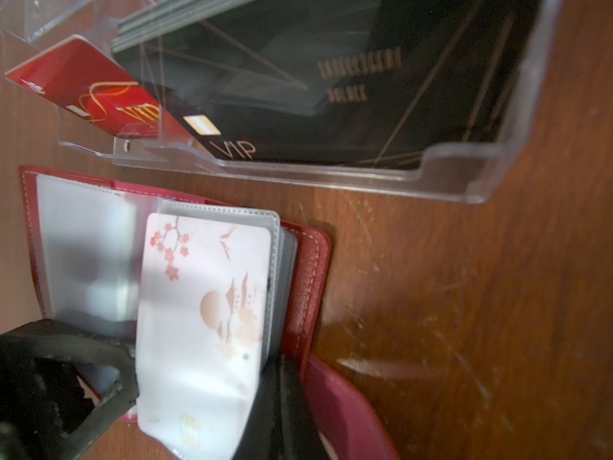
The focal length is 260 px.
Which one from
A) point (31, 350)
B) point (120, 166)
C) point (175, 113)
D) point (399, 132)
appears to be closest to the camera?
point (399, 132)

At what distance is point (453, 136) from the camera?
5.6cm

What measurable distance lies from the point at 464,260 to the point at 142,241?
119mm

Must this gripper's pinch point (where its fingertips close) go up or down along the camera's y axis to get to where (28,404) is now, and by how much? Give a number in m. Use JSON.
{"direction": "down", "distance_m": 0.028}

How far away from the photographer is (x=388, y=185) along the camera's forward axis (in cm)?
8.1

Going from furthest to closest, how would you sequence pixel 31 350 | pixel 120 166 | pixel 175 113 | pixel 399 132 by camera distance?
1. pixel 120 166
2. pixel 31 350
3. pixel 175 113
4. pixel 399 132

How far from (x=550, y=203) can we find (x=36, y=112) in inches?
15.17

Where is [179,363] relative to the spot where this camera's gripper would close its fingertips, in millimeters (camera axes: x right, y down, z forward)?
(-38, 0, 1)

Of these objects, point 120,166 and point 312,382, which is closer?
point 312,382

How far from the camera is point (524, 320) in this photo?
70mm

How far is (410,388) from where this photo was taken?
8.2cm

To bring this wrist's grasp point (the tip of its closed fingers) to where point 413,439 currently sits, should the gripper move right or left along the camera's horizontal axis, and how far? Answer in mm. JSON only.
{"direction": "right", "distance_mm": 43}

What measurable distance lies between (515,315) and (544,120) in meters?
0.045

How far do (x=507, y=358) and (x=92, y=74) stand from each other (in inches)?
6.06

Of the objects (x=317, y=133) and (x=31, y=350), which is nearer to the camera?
(x=317, y=133)

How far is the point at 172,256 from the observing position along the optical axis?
0.306ft

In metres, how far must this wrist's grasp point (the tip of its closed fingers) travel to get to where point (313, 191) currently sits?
0.063

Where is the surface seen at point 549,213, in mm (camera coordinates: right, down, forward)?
(57, -4, 68)

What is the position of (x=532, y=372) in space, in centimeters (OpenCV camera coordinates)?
(5.4, 3.2, 7.0)

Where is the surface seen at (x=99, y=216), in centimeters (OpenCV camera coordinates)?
(-9.4, -0.6, 10.8)

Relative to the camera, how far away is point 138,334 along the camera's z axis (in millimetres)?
102

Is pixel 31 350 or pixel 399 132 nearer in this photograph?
pixel 399 132

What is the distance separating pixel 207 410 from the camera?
0.310 ft

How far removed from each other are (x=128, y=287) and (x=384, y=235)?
11.0 centimetres

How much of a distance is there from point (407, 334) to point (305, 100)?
0.225 feet

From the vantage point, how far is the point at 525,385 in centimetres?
7.0

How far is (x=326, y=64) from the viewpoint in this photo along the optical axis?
4.9 cm
